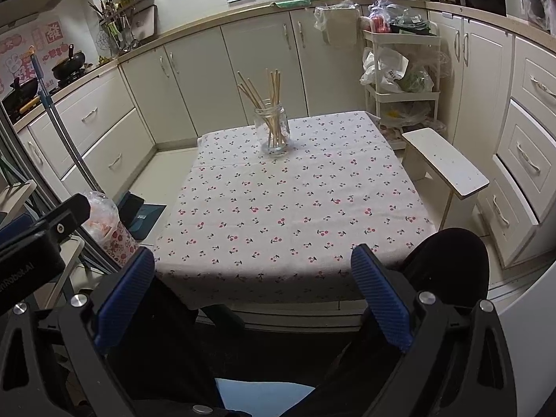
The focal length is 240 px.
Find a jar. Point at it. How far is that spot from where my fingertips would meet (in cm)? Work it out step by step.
Where the fingertips would meet: pixel (255, 248), depth ≈ 12.9 cm
Jar: pixel (272, 131), depth ≈ 59.1 cm
Ahead = object depth − fingertip depth = 59.1 − 12.9 = 46.2 cm
Right of the fingertips ≈ 4.5 cm
Down from the fingertips ≈ -16.0 cm
Straight-line distance = √(ahead² + right² + down²) = √(46.2² + 4.5² + (-16.0)²) = 49.1 cm
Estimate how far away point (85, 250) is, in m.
0.602
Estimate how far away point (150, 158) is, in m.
1.693
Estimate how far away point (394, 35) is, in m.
0.745
